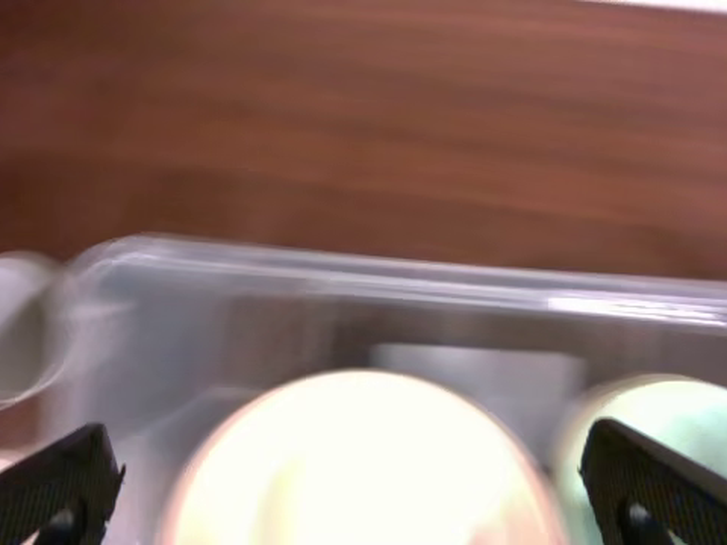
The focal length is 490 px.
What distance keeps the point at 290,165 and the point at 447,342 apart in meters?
0.160

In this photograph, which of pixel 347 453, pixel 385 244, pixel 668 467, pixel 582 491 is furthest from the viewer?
pixel 385 244

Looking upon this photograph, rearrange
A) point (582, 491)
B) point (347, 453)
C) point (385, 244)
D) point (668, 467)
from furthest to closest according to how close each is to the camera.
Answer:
point (385, 244) → point (347, 453) → point (582, 491) → point (668, 467)

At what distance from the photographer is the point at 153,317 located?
33.7cm

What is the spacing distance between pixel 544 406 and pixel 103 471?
28.5 centimetres

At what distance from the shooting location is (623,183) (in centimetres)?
32.3

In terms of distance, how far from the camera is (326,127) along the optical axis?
1.108 feet

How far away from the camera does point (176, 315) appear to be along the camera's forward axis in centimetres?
33.7

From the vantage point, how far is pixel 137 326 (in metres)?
0.338

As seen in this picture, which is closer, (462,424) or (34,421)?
(462,424)

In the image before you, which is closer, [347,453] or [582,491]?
[582,491]

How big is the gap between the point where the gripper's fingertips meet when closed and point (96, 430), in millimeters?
47

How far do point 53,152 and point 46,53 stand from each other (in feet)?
0.245

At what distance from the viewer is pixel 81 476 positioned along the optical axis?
82 millimetres

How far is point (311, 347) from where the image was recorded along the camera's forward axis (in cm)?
32.9

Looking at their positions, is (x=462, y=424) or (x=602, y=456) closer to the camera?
(x=602, y=456)

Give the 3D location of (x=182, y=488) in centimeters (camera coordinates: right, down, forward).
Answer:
(-9.4, 11.2, 25.2)

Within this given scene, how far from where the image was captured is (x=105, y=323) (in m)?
0.214

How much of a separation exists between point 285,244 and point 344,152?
0.075 metres

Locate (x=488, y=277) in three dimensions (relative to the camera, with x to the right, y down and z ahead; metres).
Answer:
(0.082, 0.003, 0.325)

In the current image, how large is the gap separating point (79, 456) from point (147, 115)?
0.319m

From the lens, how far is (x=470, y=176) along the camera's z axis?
0.330 metres

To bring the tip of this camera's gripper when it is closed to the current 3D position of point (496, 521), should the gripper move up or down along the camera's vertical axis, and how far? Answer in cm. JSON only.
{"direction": "down", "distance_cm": 10.9}

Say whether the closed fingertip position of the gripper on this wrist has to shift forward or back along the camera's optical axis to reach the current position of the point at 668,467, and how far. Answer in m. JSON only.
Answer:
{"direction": "back", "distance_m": 0.022}

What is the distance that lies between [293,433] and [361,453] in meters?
0.047

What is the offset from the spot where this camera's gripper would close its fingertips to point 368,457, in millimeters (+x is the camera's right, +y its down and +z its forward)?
(5, 78, 200)

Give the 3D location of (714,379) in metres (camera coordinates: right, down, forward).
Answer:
(0.223, 0.068, 0.312)
